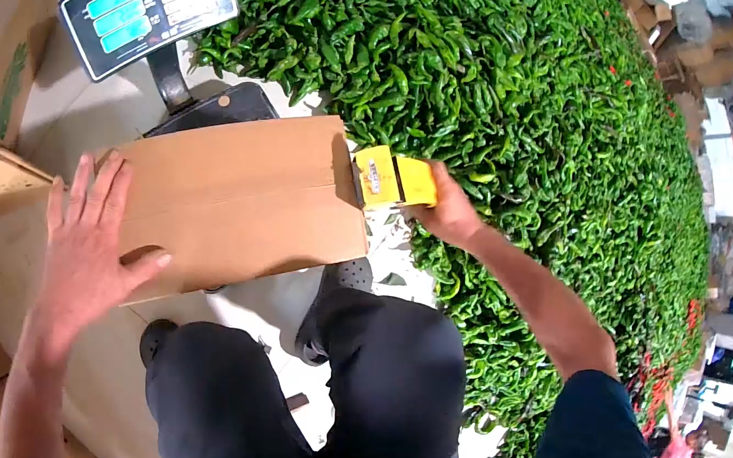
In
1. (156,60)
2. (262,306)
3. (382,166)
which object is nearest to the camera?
(382,166)

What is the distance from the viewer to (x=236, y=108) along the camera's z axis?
1.929 ft

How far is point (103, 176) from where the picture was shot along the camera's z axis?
258 mm

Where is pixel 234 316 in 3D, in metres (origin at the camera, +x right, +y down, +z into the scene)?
(-0.275, 0.180, 0.648)

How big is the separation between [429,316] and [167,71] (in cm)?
62.0

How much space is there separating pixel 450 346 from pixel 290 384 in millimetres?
538

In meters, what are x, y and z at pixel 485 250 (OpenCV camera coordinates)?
(0.162, 0.026, 0.440)

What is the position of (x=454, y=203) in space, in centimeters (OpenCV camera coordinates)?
(12.1, -3.7, 45.3)

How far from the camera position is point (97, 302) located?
0.23m

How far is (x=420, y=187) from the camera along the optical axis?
1.385 ft

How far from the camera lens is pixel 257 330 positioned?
0.66 meters

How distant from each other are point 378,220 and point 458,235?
35.1 cm

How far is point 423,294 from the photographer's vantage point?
828 mm

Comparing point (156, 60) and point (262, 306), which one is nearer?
point (156, 60)

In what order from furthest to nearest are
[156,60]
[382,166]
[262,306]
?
1. [262,306]
2. [156,60]
3. [382,166]

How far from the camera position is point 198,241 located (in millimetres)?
306

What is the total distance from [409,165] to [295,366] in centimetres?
53.0

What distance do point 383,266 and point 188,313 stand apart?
0.45m

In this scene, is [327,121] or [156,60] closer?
[327,121]

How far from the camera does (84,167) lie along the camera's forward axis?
0.25 metres

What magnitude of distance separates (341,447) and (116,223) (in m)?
0.32

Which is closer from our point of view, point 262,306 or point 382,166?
point 382,166

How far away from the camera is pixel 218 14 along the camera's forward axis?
0.39 m
